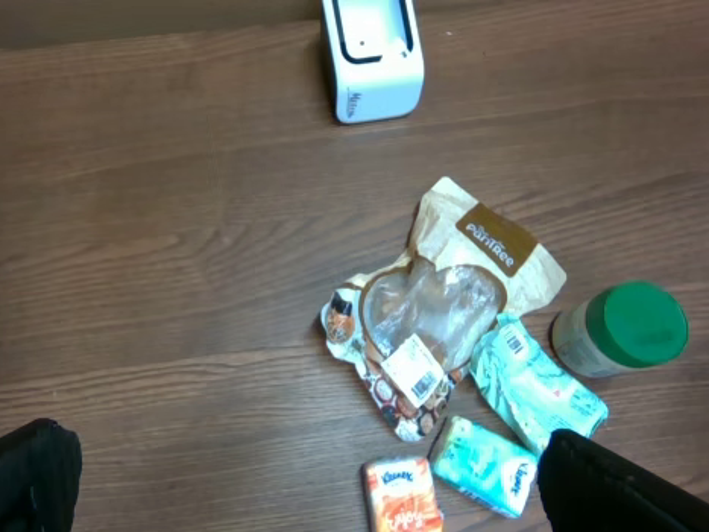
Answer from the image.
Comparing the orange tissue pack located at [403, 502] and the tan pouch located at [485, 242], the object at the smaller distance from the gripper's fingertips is the orange tissue pack.
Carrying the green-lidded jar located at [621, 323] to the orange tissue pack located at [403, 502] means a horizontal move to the left in the frame.
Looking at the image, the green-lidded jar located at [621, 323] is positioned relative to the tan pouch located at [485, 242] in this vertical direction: down.
